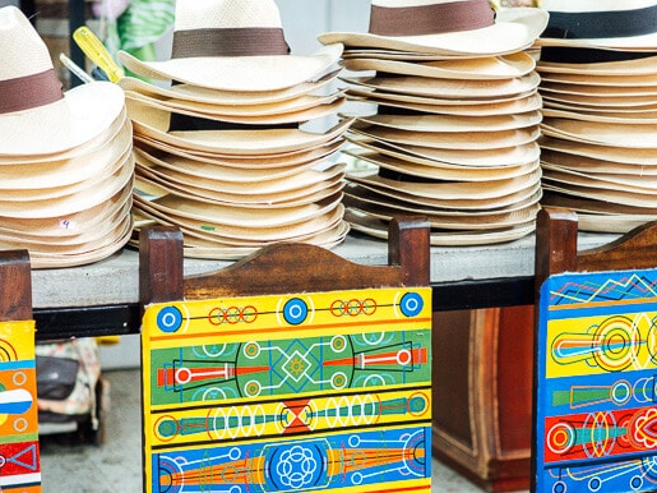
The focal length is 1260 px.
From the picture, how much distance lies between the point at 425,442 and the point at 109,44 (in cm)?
279

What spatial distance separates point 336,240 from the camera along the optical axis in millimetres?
2414

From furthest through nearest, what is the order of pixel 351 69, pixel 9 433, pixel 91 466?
pixel 91 466 → pixel 351 69 → pixel 9 433

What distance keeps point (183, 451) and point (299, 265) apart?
391mm

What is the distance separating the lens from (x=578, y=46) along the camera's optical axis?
8.35 feet

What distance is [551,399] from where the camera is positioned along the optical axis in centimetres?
245

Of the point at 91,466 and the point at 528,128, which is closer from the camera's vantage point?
the point at 528,128

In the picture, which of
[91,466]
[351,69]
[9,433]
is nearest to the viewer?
[9,433]

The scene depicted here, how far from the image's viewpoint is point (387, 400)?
2.37m

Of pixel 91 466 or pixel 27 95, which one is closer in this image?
pixel 27 95

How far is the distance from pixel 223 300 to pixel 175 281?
0.32ft

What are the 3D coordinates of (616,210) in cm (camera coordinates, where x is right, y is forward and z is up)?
(59, 258, 7)

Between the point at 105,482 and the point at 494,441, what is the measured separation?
136 cm

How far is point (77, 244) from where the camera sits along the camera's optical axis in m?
2.19

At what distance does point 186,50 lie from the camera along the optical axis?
234cm

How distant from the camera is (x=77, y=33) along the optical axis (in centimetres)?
244

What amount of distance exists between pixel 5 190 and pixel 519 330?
232 cm

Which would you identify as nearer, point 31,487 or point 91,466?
point 31,487

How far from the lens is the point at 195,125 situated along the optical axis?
7.63 ft

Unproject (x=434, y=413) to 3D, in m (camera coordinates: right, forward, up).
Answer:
(0.38, 4.53, -0.60)

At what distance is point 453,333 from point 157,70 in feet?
7.29

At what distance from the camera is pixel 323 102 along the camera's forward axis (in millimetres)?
2371

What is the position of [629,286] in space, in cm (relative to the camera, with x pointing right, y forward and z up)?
(59, 248, -8)
